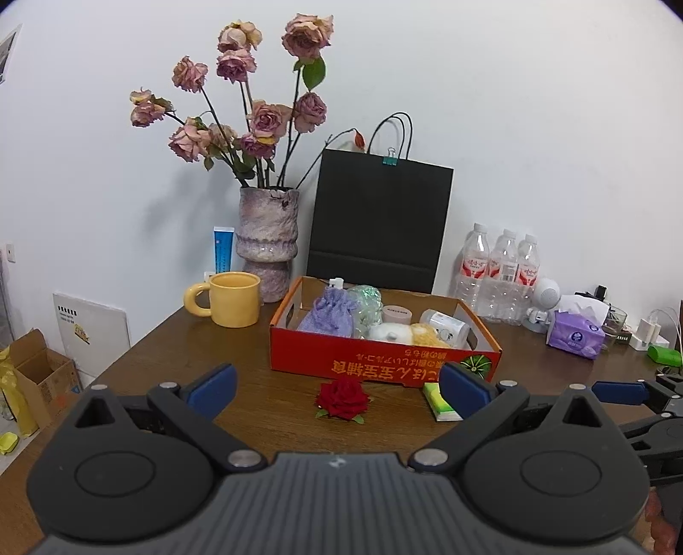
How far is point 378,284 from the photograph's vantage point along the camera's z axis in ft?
2.036

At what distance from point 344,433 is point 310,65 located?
50.7 cm

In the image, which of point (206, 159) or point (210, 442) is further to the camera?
point (206, 159)

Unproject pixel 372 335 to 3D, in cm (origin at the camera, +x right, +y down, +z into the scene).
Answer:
(5.0, 7.2, 46.5)

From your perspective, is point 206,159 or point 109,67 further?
point 109,67

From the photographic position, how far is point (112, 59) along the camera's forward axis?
23.20 inches

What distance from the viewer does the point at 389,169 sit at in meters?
0.560

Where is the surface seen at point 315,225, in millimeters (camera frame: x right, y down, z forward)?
(-44, -117, 598)

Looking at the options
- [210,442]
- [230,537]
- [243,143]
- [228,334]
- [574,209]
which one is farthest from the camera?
[574,209]

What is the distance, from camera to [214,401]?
0.113 m

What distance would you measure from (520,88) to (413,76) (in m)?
0.274

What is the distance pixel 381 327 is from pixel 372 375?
0.079 metres

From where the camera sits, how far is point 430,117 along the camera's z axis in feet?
2.033

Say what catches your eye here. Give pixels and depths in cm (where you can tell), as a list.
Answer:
- black paper bag (379, 222): 58.7 cm
- purple pouch (331, 314): 49.0 cm
- plush toy (405, 333): 47.0 cm
- red cardboard box (375, 367): 42.0 cm
- yellow mug (233, 304): 52.7 cm
- green tissue pack (437, 404)

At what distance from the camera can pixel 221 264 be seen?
0.660 m

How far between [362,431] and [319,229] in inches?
15.13

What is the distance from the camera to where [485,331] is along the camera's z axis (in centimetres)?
47.3

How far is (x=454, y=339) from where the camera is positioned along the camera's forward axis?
499 mm
